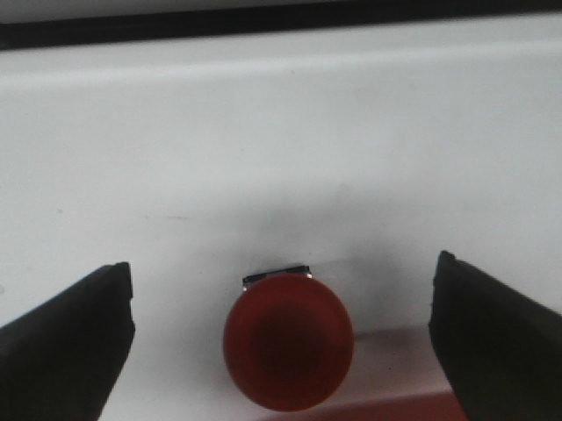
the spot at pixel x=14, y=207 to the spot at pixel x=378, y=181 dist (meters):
0.179
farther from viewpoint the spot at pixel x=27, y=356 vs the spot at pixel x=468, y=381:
spot at pixel x=468, y=381
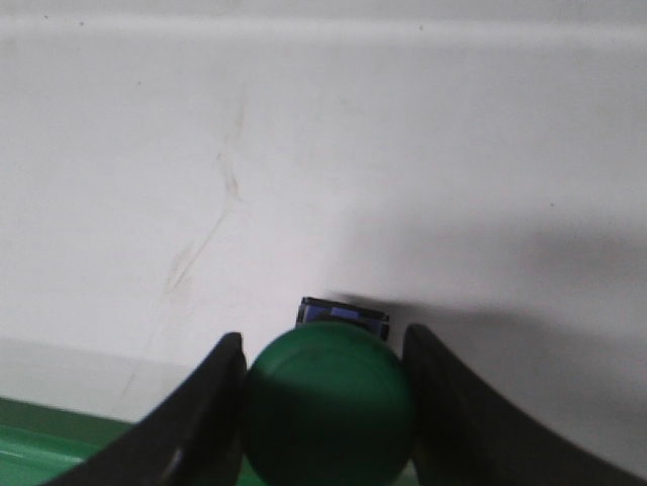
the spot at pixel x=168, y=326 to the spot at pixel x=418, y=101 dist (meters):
0.133
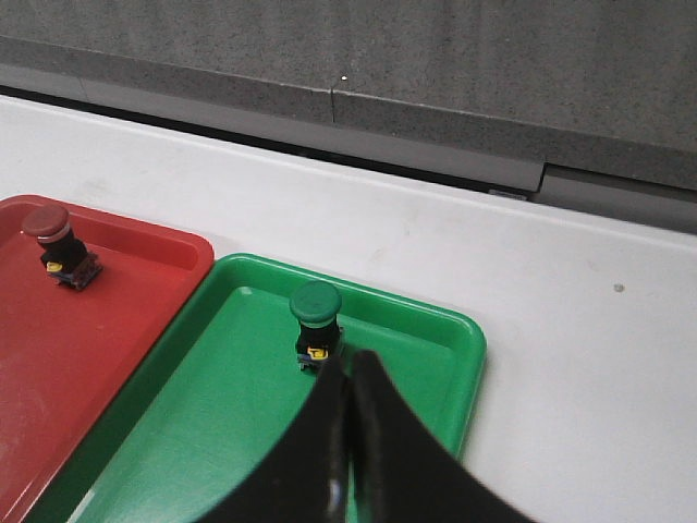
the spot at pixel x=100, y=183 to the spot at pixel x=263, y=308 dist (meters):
0.281
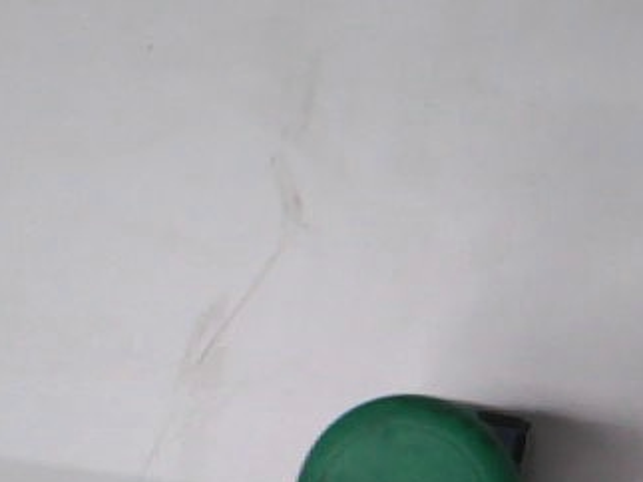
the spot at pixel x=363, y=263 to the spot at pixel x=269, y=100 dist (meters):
0.051
